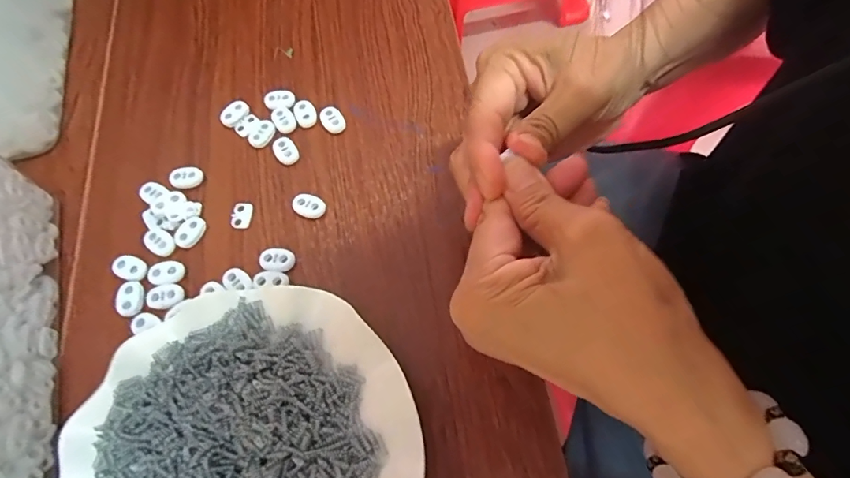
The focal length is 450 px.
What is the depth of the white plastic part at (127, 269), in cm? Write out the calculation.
Edge pixels: (111, 267), (148, 267)
True span ≈ 2.4 cm
Apparent span = 148 − 111 = 37 px
Depth = focal length × true span / apparent span = 450 × 2.4 / 37 = 29.2 cm
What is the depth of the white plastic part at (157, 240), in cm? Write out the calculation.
Edge pixels: (143, 242), (174, 242)
True span ≈ 2.1 cm
Apparent span = 174 − 143 = 31 px
Depth = focal length × true span / apparent span = 450 × 2.1 / 31 = 30.5 cm
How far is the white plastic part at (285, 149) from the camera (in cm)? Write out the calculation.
Edge pixels: (277, 138), (294, 164)
True span ≈ 2.2 cm
Apparent span = √((294 − 277)² + (164 − 138)²) = 31 px
Depth = focal length × true span / apparent span = 450 × 2.2 / 31 = 31.9 cm
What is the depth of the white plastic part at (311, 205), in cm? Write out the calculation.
Edge pixels: (291, 206), (326, 206)
True span ≈ 2.4 cm
Apparent span = 326 − 291 = 35 px
Depth = focal length × true span / apparent span = 450 × 2.4 / 35 = 30.9 cm
